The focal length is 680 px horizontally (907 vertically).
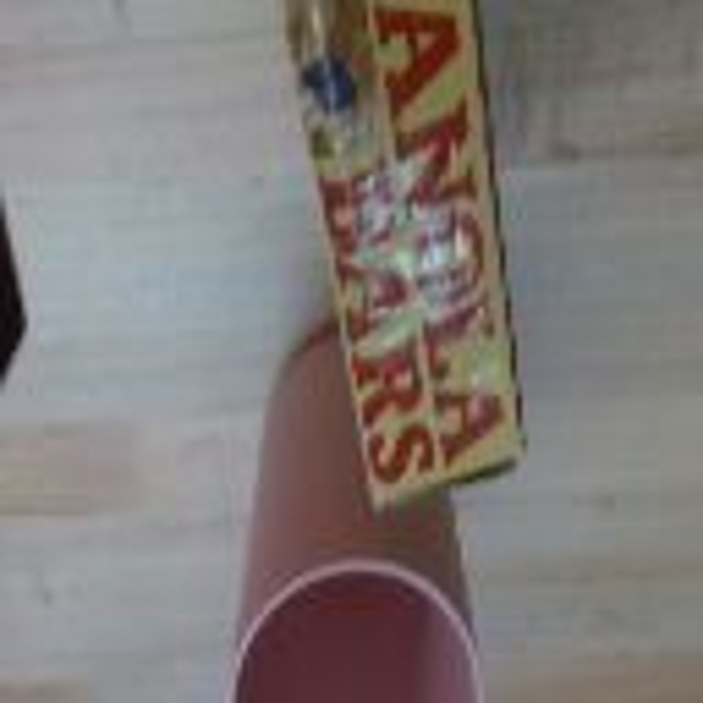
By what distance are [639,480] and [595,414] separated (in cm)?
3.1

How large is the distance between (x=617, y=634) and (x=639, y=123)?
16.8 centimetres

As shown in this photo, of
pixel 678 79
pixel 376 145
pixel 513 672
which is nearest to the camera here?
pixel 376 145

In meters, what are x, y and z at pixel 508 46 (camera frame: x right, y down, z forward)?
(0.050, -0.073, 0.219)

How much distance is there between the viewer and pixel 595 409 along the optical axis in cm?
26.3

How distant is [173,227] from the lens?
0.24 metres

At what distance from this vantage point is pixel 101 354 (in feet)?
0.85

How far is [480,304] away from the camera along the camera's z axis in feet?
0.42

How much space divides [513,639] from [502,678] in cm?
1.7

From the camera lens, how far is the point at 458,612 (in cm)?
18.0

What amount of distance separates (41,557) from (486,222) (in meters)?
0.24

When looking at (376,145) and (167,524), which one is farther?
(167,524)

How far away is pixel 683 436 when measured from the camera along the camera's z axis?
0.27 metres

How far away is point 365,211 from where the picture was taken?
0.398ft

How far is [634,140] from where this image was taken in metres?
0.23

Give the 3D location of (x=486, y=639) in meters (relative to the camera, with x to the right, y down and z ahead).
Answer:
(0.059, 0.096, 0.301)

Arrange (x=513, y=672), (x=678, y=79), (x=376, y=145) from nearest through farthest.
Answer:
(x=376, y=145), (x=678, y=79), (x=513, y=672)

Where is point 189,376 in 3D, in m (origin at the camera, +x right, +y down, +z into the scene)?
(-0.063, 0.008, 0.262)

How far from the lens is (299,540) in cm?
18.3

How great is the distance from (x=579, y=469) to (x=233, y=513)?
14.1cm

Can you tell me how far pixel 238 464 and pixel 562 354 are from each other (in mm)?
131

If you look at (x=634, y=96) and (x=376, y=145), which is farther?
(x=634, y=96)
